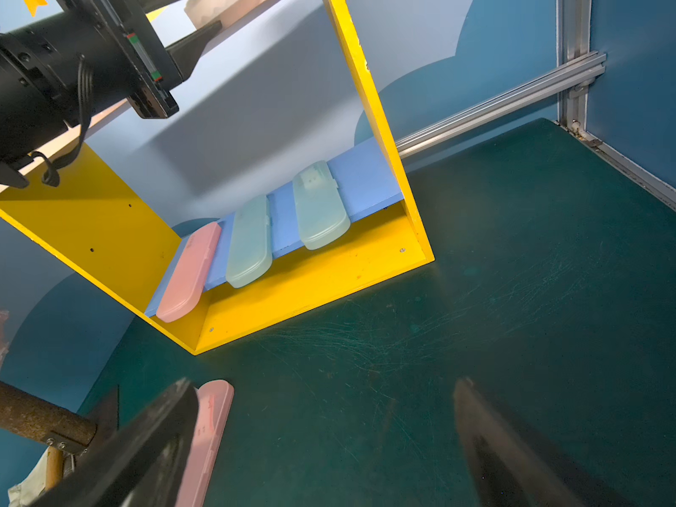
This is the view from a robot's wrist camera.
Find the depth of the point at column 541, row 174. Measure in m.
0.516
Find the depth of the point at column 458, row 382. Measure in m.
0.364
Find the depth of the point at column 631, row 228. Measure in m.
0.401
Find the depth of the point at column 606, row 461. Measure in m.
0.279
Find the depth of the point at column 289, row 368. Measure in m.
0.478
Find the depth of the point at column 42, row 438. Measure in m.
0.501
